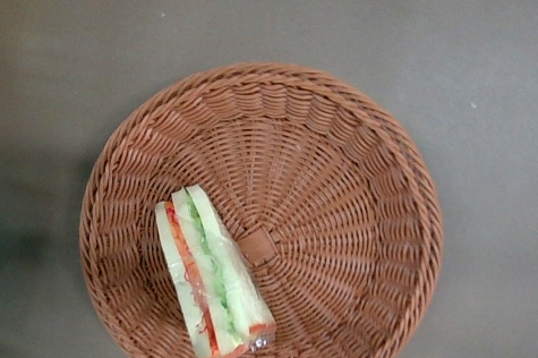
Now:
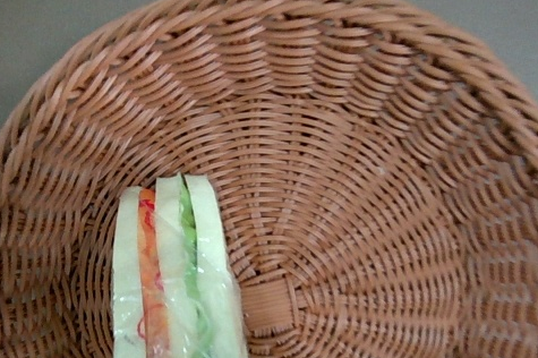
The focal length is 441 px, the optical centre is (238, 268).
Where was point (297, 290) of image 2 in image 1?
[270, 232]
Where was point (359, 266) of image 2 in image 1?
[303, 207]
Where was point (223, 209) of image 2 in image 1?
[214, 198]
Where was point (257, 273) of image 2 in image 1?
[245, 229]
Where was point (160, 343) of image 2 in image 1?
[197, 281]
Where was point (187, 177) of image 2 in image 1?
[188, 188]
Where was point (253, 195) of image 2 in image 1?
[228, 185]
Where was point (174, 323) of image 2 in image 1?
[201, 270]
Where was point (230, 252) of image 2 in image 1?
[225, 222]
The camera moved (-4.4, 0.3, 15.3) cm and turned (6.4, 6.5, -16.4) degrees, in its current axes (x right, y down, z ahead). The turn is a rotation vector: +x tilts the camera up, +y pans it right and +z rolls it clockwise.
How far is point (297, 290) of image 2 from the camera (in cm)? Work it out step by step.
Match in image 1: (270, 232)
Lens distortion: small
Corrected for the turn = (270, 232) rotated by (-6.4, -6.5, 16.4) degrees = (222, 284)
Parallax in x = 222 - 297 = -75 px
Pixels from centre = 222 - 238 = -16 px
Depth = (focal length * move right - pixels from centre * move ahead) / parallax = (441 * (-4.4) - (-16) * 15.3) / (-75) = (-1940.4 - (-244.8)) / (-75) = -1695.6 / (-75) = 22.6 cm
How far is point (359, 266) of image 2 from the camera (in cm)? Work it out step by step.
Match in image 1: (303, 207)
Lens distortion: small
Corrected for the turn = (303, 207) rotated by (-6.4, -6.5, 16.4) degrees = (260, 270)
Parallax in x = 260 - 359 = -99 px
Pixels from centre = 260 - 238 = 22 px
Depth = (focal length * move right - pixels from centre * move ahead) / parallax = (441 * (-4.4) - 22 * 15.3) / (-99) = (-1940.4 - 336.6) / (-99) = -2277 / (-99) = 23.0 cm
